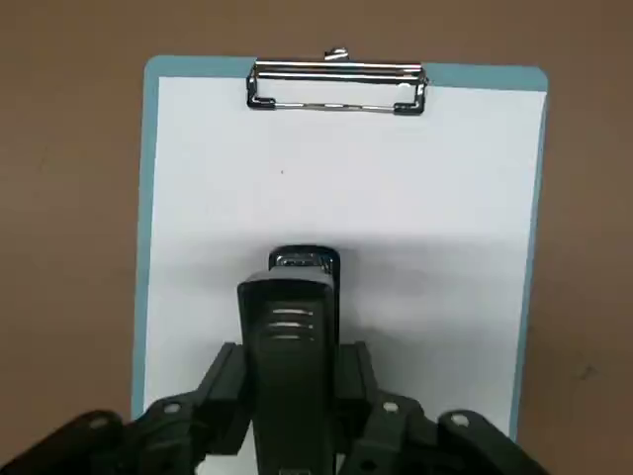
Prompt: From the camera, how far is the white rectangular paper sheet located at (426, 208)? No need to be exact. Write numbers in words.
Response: twenty-one centimetres

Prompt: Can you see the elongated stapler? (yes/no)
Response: yes

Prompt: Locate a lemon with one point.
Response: not visible

